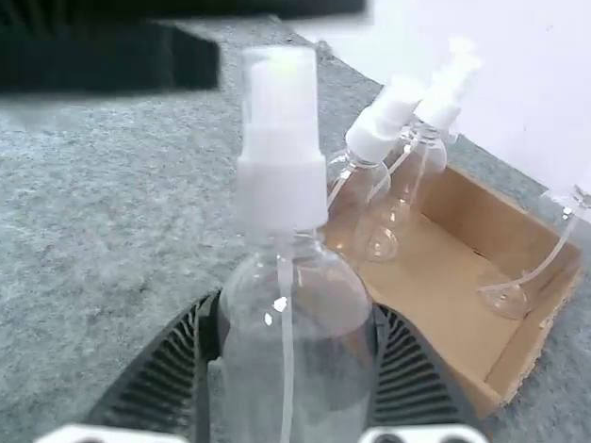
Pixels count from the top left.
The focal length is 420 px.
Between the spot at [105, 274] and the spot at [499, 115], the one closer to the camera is the spot at [105, 274].
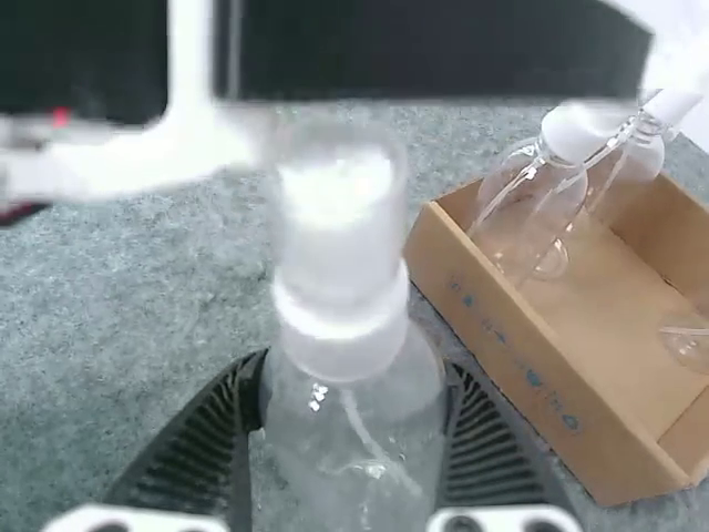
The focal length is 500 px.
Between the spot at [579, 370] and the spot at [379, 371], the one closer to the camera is the spot at [379, 371].
